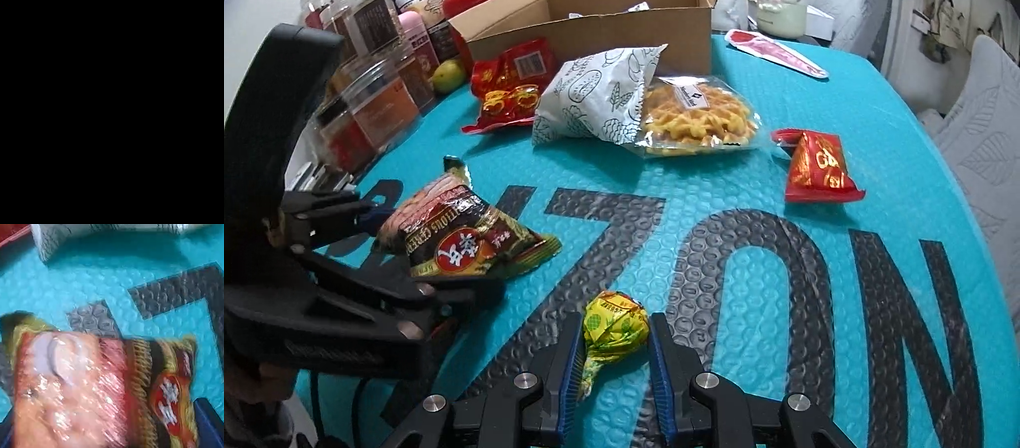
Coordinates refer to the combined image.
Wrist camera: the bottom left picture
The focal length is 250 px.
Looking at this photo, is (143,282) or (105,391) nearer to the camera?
(105,391)

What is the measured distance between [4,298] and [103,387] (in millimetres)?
100

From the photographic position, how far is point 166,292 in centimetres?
14.9

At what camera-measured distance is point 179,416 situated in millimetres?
93

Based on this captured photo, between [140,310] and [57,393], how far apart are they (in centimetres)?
7.9

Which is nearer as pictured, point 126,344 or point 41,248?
point 126,344

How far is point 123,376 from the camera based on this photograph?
8.6cm

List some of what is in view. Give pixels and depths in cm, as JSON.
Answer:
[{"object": "shiny noodle snack pack", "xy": [99, 403], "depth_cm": 8.0}]

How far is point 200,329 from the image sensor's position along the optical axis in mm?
138

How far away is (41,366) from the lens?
0.087m

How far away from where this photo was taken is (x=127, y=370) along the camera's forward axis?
88 mm

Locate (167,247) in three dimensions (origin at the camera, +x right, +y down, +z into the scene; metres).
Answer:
(0.040, -0.063, 0.166)

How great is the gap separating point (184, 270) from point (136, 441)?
119 millimetres

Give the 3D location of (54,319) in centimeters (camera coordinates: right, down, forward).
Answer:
(-3.3, -0.9, 14.1)

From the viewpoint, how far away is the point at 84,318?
0.140m

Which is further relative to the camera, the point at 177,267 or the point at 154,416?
the point at 177,267

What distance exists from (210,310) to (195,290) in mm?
16

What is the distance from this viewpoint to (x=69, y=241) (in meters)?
0.167
